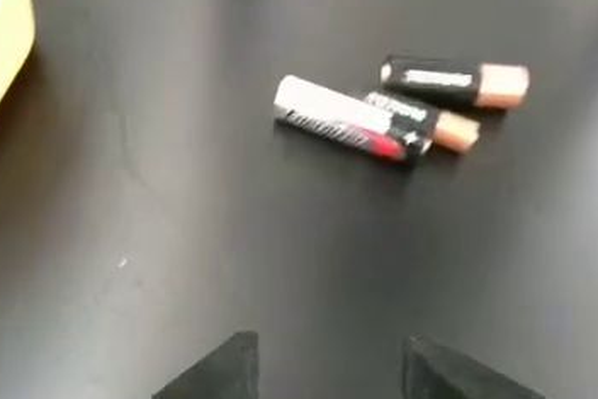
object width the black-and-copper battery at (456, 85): 16 millimeters
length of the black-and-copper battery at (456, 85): 53 millimeters
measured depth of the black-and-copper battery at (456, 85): 192 millimeters
